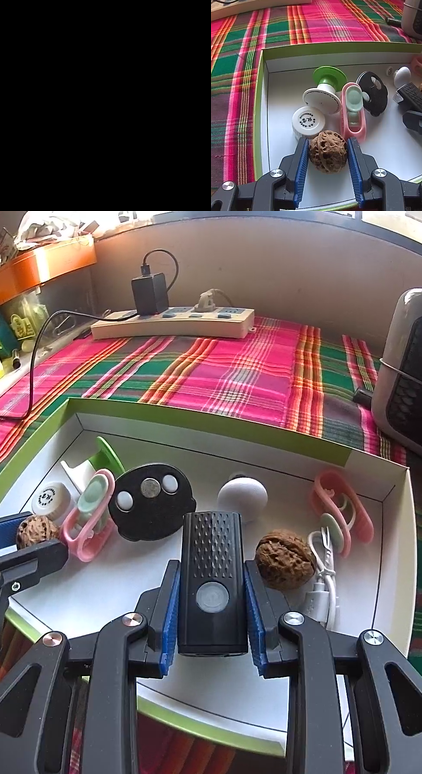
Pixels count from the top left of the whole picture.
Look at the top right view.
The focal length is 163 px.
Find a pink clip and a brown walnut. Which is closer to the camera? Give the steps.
Pink clip: pixel (352, 115), depth ~ 12.5 cm
Brown walnut: pixel (327, 155), depth ~ 10.1 cm
Comparison: 10.1 < 12.5
Closer: brown walnut
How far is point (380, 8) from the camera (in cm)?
33.0
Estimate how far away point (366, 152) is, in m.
0.131
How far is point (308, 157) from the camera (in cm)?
11.4
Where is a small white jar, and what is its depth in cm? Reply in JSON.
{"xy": [308, 123], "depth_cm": 12.2}
